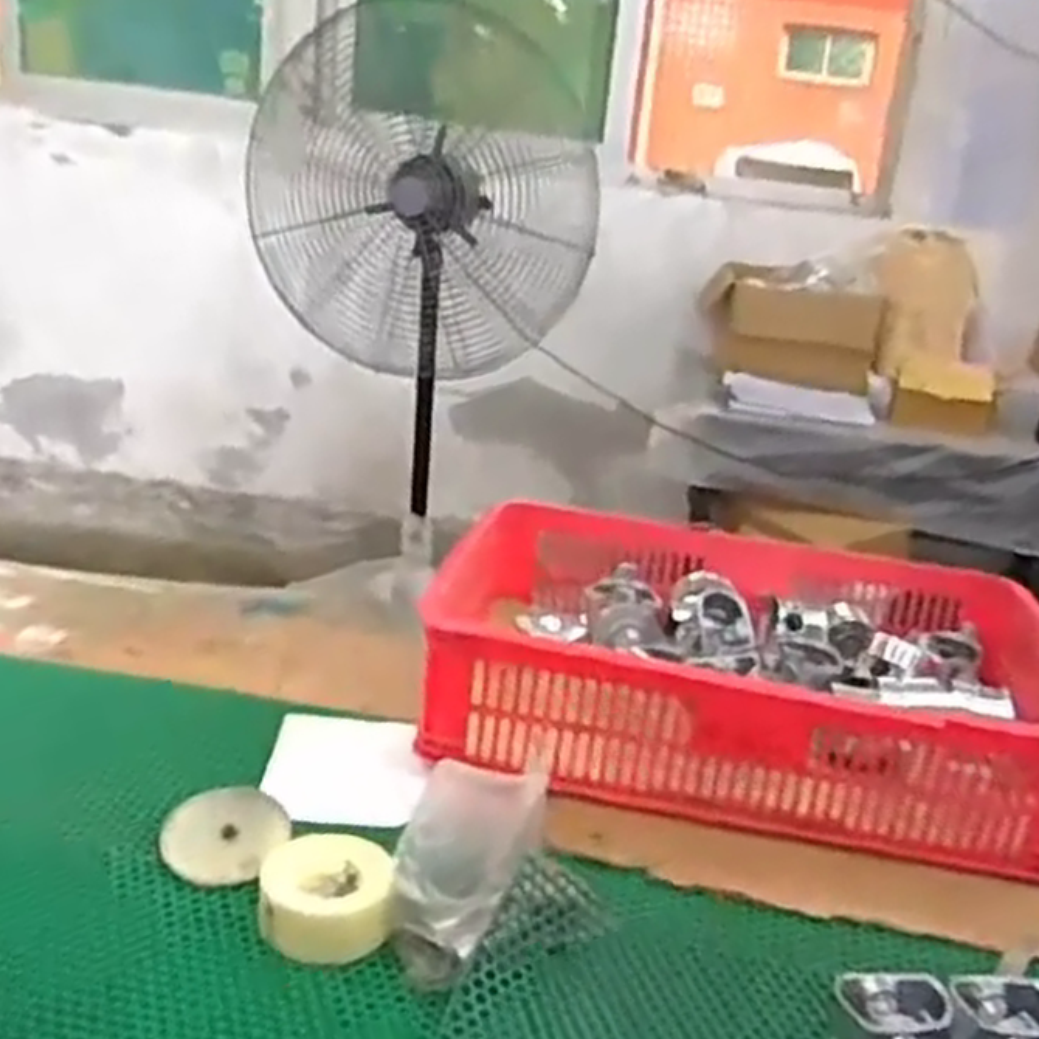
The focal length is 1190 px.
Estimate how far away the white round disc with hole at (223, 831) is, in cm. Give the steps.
Opposite edges: (157, 838), (290, 837)
Physical size: about 10.5 cm
Size in the image = sqrt((290 - 157)^2 + (838 - 837)^2) = 133 px
Depth = focal length * physical size / size in the image = 1190 * 10.5 / 133 = 93.9 cm
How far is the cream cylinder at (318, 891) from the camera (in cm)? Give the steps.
Opposite edges: (258, 898), (393, 898)
Physical size: about 9.9 cm
Size in the image = 393 - 258 = 135 px
Depth = focal length * physical size / size in the image = 1190 * 9.9 / 135 = 87.3 cm
